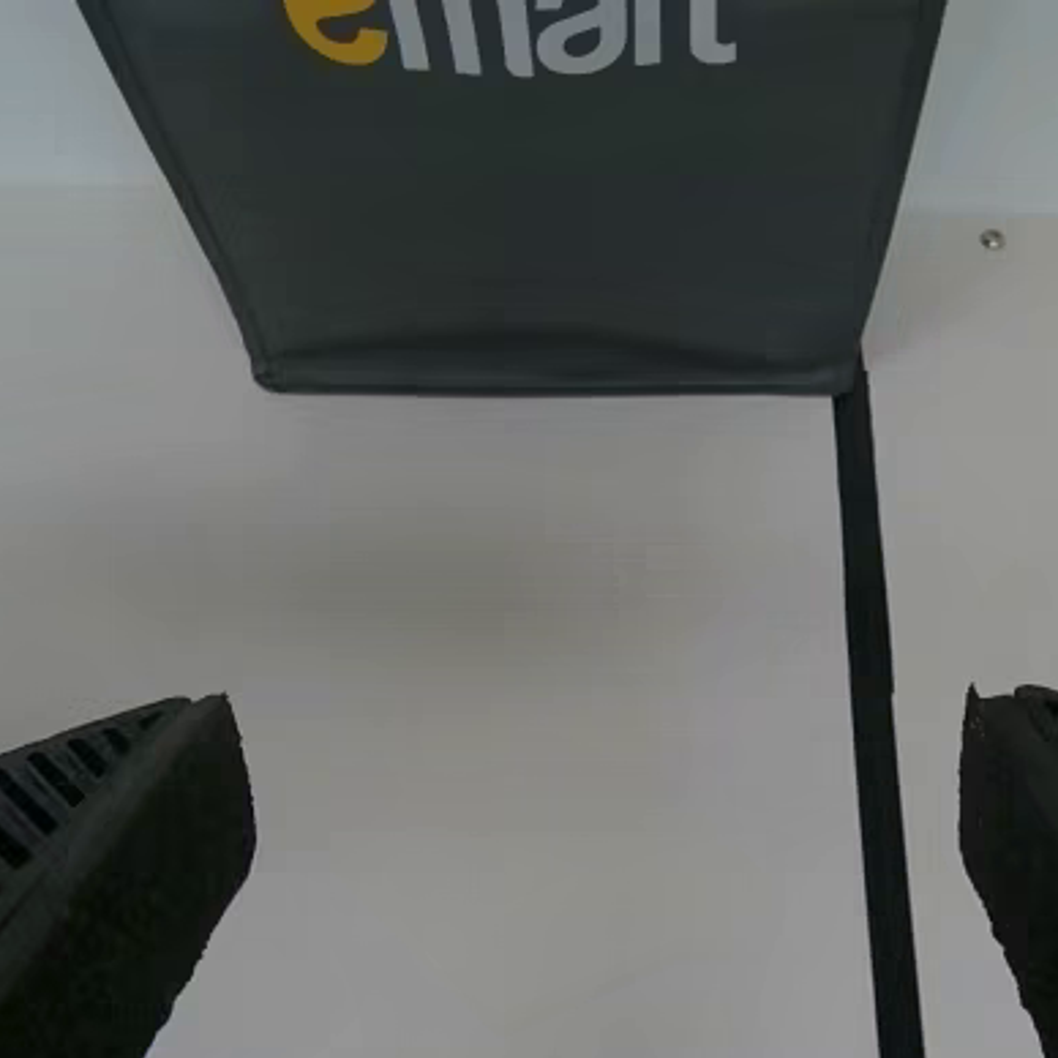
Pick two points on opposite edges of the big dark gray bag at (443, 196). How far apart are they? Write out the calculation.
Physical span ≈ 28.4 cm
Edges: (181, 196), (895, 196)
Span in pixels = 895 − 181 = 714 px
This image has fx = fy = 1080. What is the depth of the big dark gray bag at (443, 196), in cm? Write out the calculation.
Depth = focal length × physical span ÷ span in pixels = 1080 × 28.4 ÷ 714 = 43.0 cm
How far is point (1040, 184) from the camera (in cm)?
58.3
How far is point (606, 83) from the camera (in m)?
0.371
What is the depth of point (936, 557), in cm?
50.3
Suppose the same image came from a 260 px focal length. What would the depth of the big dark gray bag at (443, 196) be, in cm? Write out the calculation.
Depth = focal length × physical span ÷ span in pixels = 260 × 28.4 ÷ 714 = 10.3 cm
